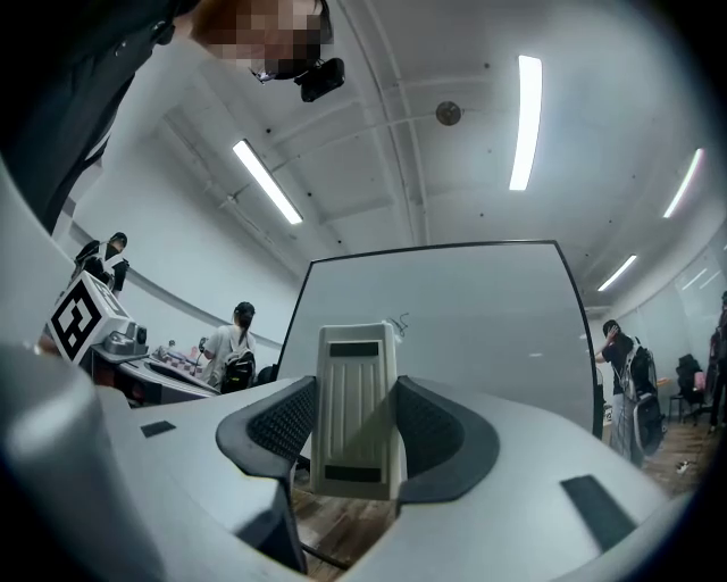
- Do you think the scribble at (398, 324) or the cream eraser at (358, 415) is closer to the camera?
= cream eraser
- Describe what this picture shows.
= A gripper holds a cream-coloured ridged block in front of a whiteboard, with several people standing around the room.
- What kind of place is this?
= A large indoor room or workspace
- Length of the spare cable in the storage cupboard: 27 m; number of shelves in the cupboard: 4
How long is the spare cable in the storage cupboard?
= The spare cable is 27 m long.
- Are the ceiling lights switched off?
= No, they are on.
